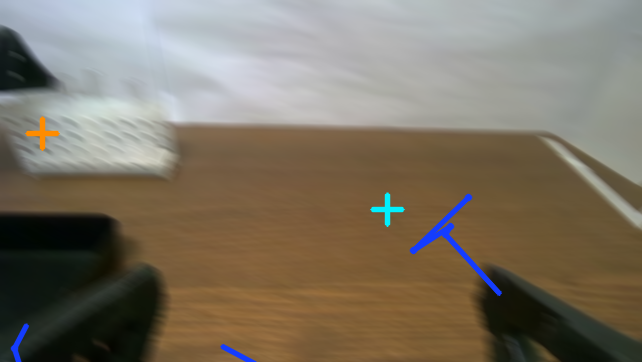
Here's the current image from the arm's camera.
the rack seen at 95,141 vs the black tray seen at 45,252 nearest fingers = black tray
